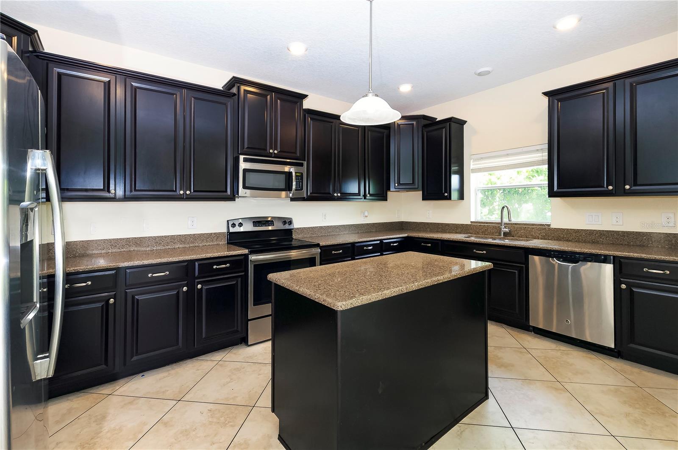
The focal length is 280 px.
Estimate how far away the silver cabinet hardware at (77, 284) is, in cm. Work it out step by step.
Endpoints: (65, 287), (91, 283)
Physical span ≈ 18.1 cm
Span in the image = √((91 − 65)² + (287 − 283)²) = 26 px
Depth = focal length × physical span ÷ span in the image = 280 × 18.1 ÷ 26 = 194.9 cm
